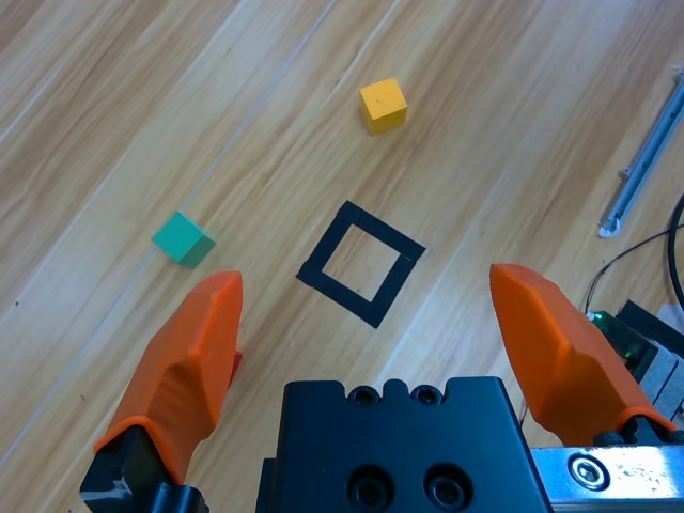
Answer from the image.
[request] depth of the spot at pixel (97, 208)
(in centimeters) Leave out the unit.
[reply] 48
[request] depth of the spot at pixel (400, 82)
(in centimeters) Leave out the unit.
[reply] 49
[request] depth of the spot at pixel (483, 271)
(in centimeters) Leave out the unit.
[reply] 45
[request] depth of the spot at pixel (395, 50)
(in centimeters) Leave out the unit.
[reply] 50
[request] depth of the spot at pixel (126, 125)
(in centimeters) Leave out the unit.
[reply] 50
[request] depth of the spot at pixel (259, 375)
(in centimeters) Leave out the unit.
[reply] 44
